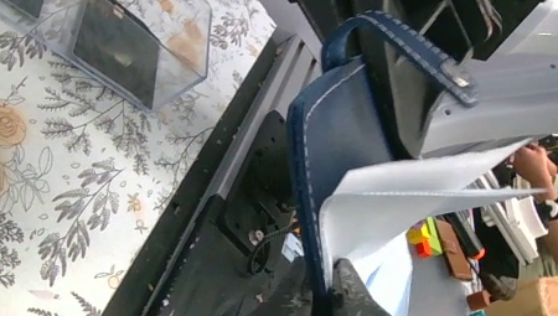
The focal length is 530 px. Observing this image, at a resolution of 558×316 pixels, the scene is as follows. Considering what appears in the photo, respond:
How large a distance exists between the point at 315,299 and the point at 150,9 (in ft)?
1.489

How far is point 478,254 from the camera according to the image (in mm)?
968

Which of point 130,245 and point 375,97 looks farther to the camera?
point 130,245

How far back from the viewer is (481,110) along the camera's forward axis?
0.440 meters

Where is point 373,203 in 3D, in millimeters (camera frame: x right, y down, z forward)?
(27, 13, 147)

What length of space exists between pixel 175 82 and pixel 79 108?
119 mm

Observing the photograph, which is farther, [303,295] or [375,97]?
[375,97]

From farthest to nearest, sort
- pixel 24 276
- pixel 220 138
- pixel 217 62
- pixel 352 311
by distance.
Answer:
1. pixel 217 62
2. pixel 220 138
3. pixel 24 276
4. pixel 352 311

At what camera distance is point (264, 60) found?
669mm

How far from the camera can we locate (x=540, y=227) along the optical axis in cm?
134.1

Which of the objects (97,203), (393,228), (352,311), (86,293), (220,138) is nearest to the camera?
(352,311)

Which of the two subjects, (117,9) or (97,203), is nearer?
(97,203)

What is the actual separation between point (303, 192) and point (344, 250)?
0.034 m

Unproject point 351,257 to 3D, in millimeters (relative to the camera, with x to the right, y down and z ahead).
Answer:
(21, 29, 152)

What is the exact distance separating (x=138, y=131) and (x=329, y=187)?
1.041 ft

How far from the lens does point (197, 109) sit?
1.654ft

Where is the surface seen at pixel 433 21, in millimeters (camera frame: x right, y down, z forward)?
(62, -54, 213)

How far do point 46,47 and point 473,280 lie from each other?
80.0 centimetres

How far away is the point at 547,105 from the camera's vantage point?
1.432 feet

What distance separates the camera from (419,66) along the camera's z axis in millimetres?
138

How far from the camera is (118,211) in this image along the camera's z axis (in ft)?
1.227

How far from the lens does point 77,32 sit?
0.425 metres
